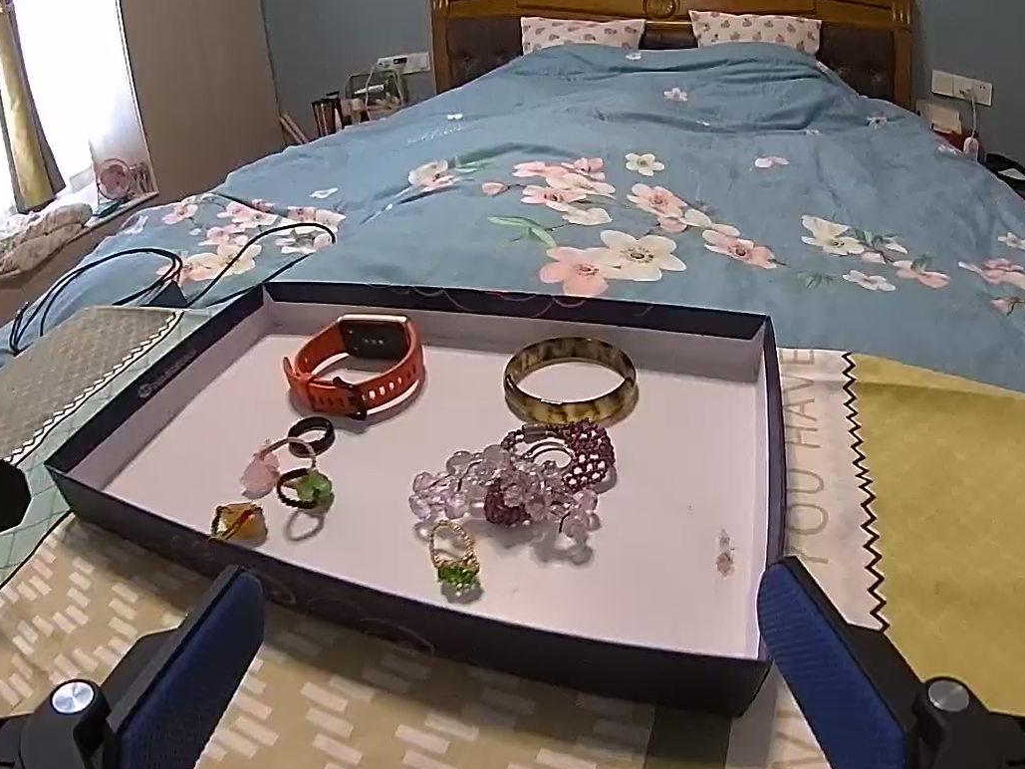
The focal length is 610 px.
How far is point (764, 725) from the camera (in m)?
0.147
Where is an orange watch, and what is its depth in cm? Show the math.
Pixel: (390, 338)
Edge pixels: (297, 399), (416, 331)
Apparent size = √((416 − 297)² + (399 − 331)²) = 137 px
True size ≈ 6.9 cm
Distance = focal length × true size / apparent size = 610 × 6.9 / 137 = 30.7 cm
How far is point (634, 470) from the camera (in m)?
0.240
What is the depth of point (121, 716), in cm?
6.1
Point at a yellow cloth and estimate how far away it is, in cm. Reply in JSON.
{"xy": [988, 482], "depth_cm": 20.5}
